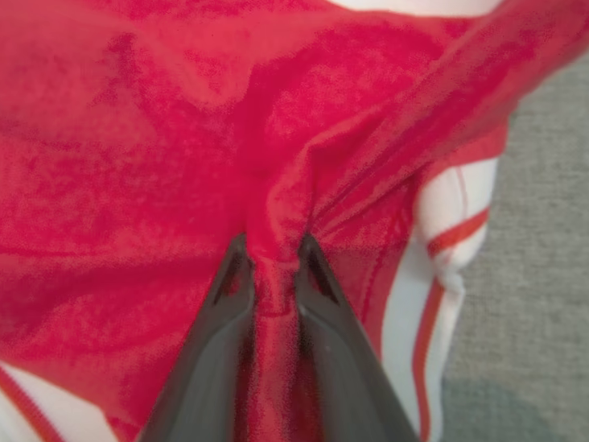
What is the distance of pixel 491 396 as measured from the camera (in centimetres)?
9.1

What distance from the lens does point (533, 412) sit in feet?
0.293

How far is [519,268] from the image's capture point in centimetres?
9.3

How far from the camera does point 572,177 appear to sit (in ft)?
0.309

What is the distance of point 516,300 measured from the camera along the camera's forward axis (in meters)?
0.092

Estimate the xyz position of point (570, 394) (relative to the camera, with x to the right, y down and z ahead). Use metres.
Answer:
(0.061, 0.039, 0.089)

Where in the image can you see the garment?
(12, 109)

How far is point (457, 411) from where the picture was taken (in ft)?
0.300

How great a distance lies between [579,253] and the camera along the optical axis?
0.301ft

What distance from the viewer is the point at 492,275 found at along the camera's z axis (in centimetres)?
9.4
